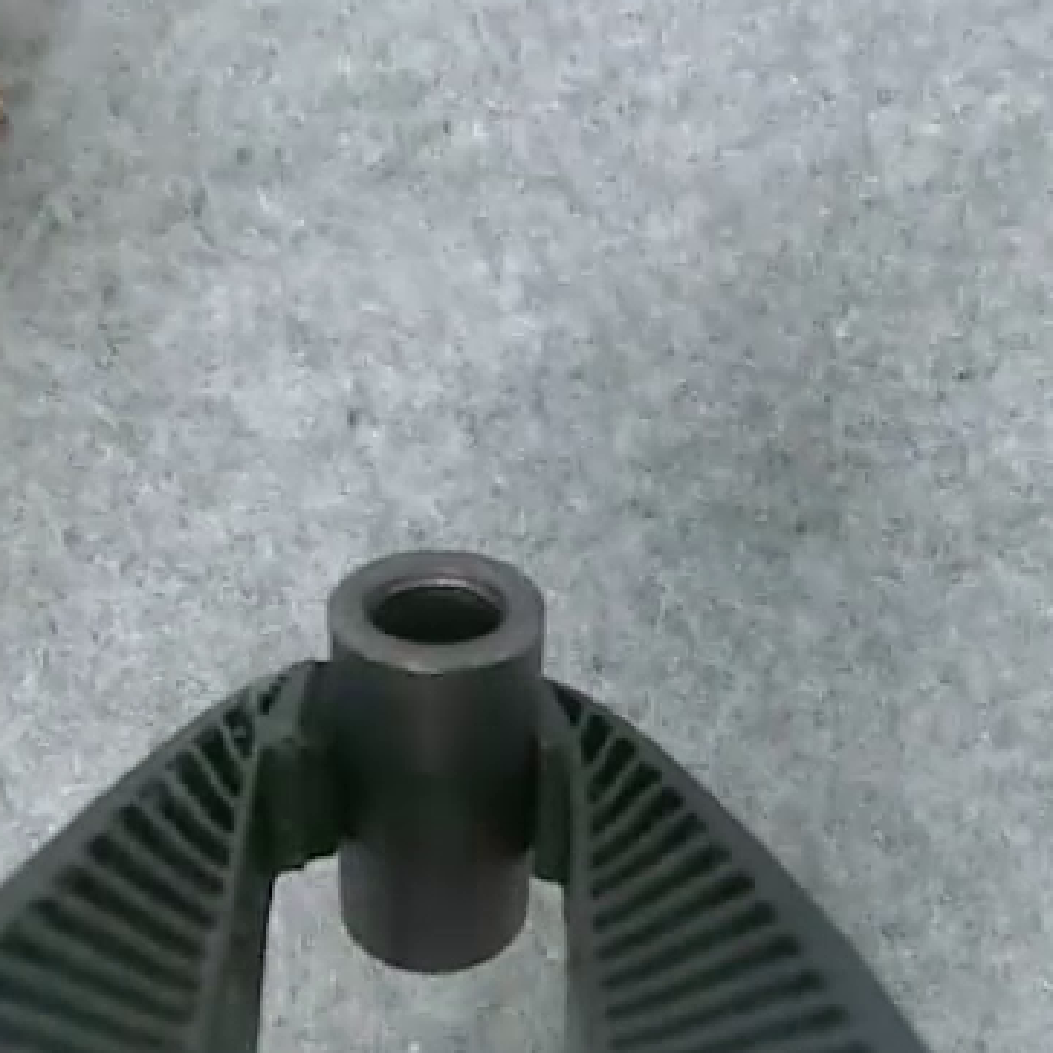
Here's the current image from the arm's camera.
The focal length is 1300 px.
[request] To grasp the black sleeve at 435,773, what opening width is needed?
[reply] 2.1 cm.
[request] Work out how far the black sleeve at 435,773 is from the camera's viewpoint.
[A] 5.6 cm
[B] 12.0 cm
[reply] B
